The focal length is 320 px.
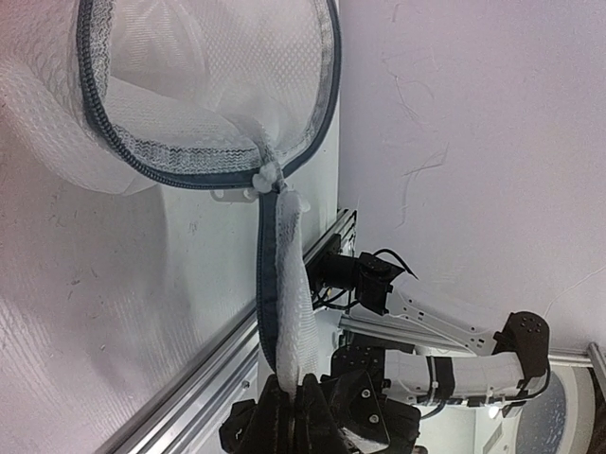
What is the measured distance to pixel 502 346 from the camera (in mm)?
355

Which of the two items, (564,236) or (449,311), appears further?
(564,236)

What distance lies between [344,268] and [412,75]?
0.410 meters

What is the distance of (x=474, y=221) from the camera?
62.6 centimetres

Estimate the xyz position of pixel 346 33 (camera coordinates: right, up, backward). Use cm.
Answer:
(10.7, 40.0, -60.0)

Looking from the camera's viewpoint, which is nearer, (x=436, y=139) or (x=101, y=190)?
(x=101, y=190)

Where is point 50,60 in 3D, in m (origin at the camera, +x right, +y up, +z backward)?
(-0.137, 0.091, -0.129)

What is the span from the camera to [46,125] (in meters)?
0.138

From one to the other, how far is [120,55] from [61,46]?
0.159 feet

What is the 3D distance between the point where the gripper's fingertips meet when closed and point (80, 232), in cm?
16.2

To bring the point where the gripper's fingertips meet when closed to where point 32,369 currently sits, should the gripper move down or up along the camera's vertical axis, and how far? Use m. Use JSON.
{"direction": "down", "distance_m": 0.038}

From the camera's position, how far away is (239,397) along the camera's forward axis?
36.3 cm

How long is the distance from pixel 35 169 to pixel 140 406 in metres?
0.210

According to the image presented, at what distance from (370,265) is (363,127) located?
30.3cm

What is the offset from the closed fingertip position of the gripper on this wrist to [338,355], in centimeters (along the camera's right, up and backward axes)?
(5.1, -10.3, -26.2)

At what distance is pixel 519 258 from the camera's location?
1.986 ft

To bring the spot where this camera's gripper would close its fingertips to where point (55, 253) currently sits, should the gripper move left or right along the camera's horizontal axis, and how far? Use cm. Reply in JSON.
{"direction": "left", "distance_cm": 14.2}

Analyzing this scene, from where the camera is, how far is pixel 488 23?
0.482 meters

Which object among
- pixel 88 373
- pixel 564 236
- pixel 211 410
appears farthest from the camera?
pixel 564 236

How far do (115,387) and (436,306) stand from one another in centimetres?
43.5

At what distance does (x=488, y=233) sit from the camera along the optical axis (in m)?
0.621

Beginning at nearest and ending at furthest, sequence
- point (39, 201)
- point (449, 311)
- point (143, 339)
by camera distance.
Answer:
point (39, 201)
point (143, 339)
point (449, 311)

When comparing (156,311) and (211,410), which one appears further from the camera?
(211,410)

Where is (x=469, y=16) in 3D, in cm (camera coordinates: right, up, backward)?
(34.9, 41.3, -49.3)

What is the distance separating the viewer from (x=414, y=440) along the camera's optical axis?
0.826 feet

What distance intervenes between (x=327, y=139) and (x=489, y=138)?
0.336 meters

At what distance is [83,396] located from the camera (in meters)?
0.174
